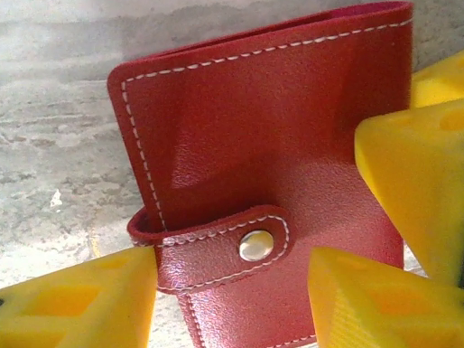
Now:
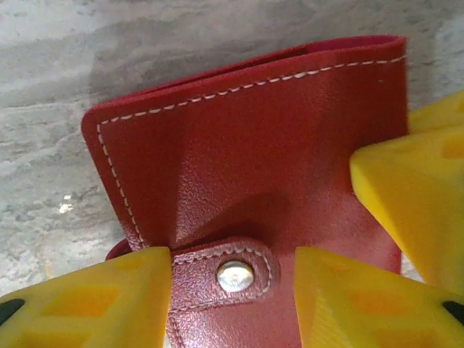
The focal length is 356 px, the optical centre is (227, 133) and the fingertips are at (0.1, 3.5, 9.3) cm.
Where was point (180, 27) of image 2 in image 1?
[249, 15]
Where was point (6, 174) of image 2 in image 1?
[70, 146]
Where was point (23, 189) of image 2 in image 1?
[84, 162]
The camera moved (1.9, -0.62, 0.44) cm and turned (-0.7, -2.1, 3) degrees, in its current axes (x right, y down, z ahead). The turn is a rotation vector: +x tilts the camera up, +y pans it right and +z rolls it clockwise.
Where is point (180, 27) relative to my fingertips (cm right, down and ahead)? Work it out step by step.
In image 1: (249, 15)
Lens distortion: small
Without the rotation = (249, 15) rotated by (0.7, 2.1, -3) degrees = (256, 8)
Disparity in x = 256 - 180 = 76 px
Pixels from centre = 256 - 227 = 29 px
Depth = (focal length * move right - pixels from centre * move ahead) / disparity = (356 * 1.9 - 29 * 0.44) / 76 = (676.4 - 12.76) / 76 = 663.64 / 76 = 8.7 cm
Right of the camera = (x - centre x) * depth / focal length = (180 - 227) * 8.7 / 356 = -1.1 cm
Down from the camera = (y - centre y) * depth / focal length = (27 - 133) * 8.7 / 356 = -2.6 cm
From the fingertips = (right, down, depth) - fingertips = (-1.1, -2.6, 8.7) - (0.1, 3.5, 9.3) = (-1.2, -6.1, -0.6) cm
Between the fingers? no
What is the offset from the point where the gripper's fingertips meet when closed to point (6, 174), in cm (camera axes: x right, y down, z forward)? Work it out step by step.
In image 1: (70, 146)
Lens distortion: small
Without the rotation = (70, 146) rotated by (0.7, 2.1, -3) degrees = (86, 149)
Disparity in x = 86 - 6 = 80 px
Pixels from centre = 86 - 227 = -141 px
Depth = (focal length * move right - pixels from centre * move ahead) / disparity = (356 * 1.9 - (-141) * 0.44) / 80 = (676.4 - (-62.04)) / 80 = 738.44 / 80 = 9.2 cm
Right of the camera = (x - centre x) * depth / focal length = (6 - 227) * 9.2 / 356 = -5.7 cm
Down from the camera = (y - centre y) * depth / focal length = (174 - 133) * 9.2 / 356 = 1.1 cm
From the fingertips = (right, down, depth) - fingertips = (-5.7, 1.1, 9.2) - (0.1, 3.5, 9.3) = (-5.8, -2.4, -0.1) cm
Between the fingers? no
